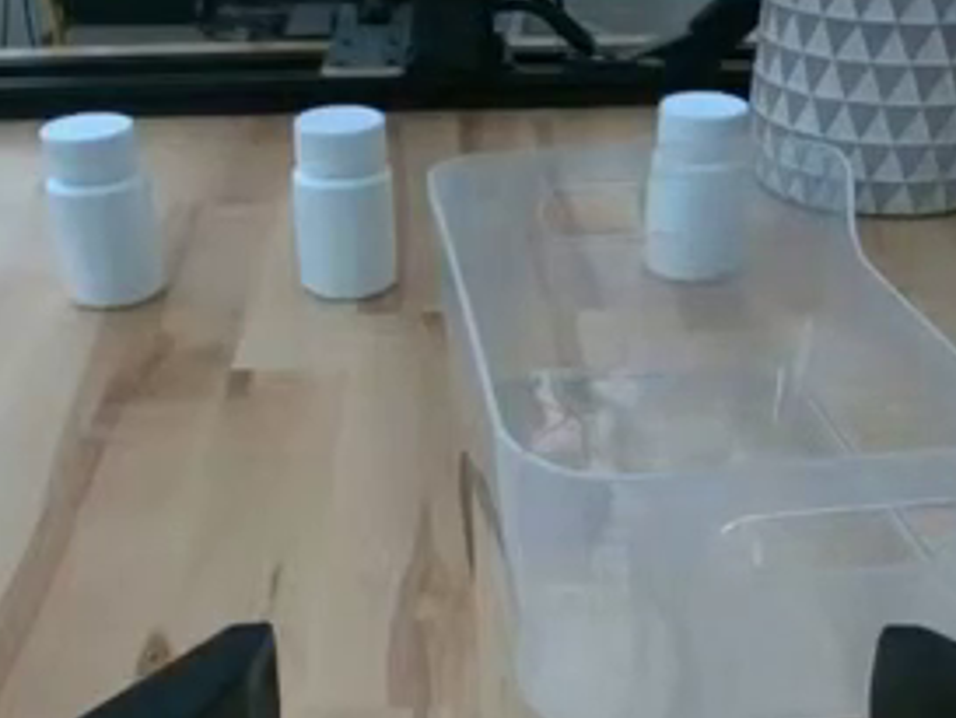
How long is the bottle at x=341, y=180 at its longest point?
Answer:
3.2 inches
